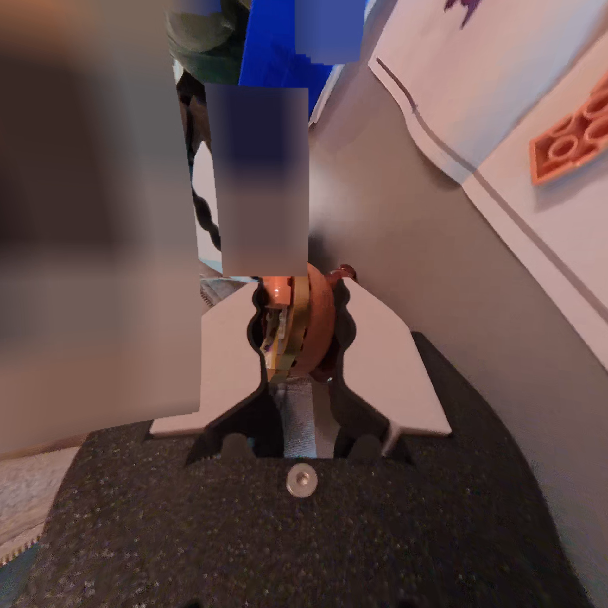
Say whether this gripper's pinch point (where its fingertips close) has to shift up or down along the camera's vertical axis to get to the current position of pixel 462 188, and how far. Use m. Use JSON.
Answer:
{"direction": "up", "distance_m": 0.045}

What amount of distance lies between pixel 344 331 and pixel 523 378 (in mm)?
62

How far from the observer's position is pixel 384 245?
168 millimetres

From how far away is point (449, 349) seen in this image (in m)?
0.113

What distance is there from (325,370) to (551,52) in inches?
6.54

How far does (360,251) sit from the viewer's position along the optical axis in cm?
19.5

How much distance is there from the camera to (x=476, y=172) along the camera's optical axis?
114mm

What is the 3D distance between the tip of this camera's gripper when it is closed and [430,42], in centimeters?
17.2

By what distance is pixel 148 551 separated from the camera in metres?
0.041

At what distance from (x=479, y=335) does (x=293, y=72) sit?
1.219ft

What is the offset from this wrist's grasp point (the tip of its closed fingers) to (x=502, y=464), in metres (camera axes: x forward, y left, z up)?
(-0.088, -0.045, -0.045)

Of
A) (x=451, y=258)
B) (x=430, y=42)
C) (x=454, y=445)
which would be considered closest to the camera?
(x=454, y=445)

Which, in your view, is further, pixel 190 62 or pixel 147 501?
pixel 190 62

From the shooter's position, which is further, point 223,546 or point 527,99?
point 527,99

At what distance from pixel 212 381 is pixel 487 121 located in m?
0.146

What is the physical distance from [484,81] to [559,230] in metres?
0.074

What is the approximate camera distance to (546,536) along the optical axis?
45 mm

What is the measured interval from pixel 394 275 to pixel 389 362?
0.288 ft

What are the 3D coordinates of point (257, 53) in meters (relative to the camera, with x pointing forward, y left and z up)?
(0.290, 0.052, 0.285)

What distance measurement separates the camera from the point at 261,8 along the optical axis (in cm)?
25.3

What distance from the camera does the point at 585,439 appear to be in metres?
0.071

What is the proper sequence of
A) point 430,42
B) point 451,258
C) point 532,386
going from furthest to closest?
point 430,42 > point 451,258 > point 532,386

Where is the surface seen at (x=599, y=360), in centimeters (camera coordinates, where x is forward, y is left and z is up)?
(7.1, -8.2, -1.6)

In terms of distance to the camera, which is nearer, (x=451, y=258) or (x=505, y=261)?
(x=505, y=261)

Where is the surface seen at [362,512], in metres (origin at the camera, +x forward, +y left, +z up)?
(0.045, -0.010, -0.037)

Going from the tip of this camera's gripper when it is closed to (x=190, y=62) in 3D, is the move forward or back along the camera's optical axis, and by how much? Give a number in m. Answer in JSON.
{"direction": "forward", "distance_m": 0.252}

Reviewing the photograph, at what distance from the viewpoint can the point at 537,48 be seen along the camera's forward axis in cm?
9.3
